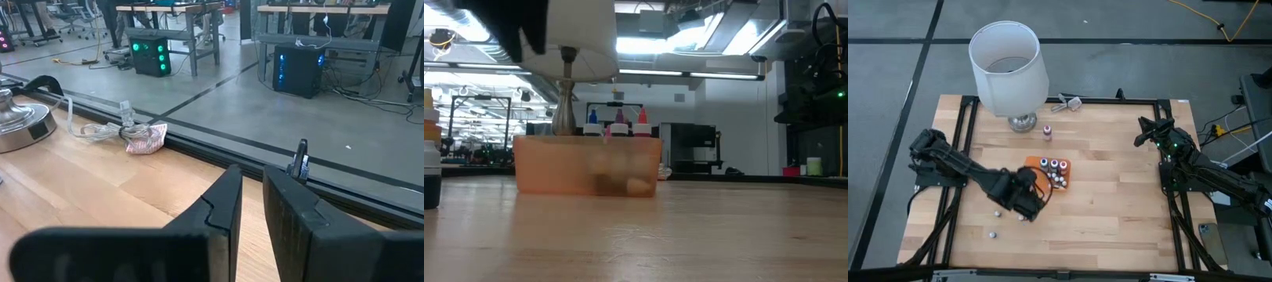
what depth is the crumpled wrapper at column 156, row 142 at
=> About 393 mm
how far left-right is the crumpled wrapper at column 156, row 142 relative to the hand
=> 120 mm to the left
